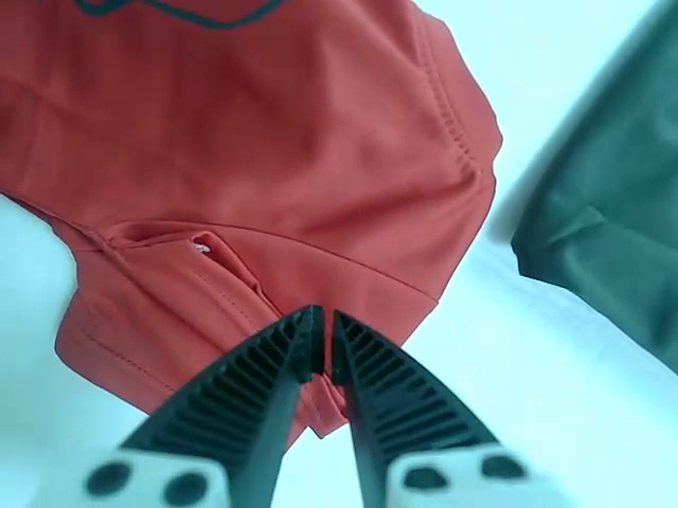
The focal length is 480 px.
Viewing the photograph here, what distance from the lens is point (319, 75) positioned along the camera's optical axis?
0.181 meters

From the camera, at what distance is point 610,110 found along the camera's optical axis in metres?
0.200

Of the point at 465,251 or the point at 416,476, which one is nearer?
the point at 416,476

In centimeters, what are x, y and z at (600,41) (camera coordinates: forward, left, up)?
(20.5, -10.7, 9.1)

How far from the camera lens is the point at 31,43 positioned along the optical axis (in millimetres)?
186

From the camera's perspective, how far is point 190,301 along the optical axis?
18.9cm

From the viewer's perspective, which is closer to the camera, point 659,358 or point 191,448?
point 191,448

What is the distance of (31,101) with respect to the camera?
18.9 centimetres

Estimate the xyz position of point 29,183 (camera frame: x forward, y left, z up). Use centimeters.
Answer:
(19.2, 12.8, 2.8)

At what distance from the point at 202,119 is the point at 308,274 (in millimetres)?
75

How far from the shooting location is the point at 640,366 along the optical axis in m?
0.227

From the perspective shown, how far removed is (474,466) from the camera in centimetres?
7.5

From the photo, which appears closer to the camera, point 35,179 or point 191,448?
point 191,448

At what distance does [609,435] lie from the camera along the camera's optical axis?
0.231 m

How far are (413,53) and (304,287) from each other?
10.1 centimetres

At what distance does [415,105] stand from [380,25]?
0.032 meters

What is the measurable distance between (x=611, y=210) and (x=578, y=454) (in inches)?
4.73

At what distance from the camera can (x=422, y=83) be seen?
7.37 inches

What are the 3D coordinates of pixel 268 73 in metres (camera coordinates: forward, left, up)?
(0.183, 0.031, 0.069)

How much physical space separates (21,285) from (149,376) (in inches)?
2.55

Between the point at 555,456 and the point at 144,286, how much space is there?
7.99 inches
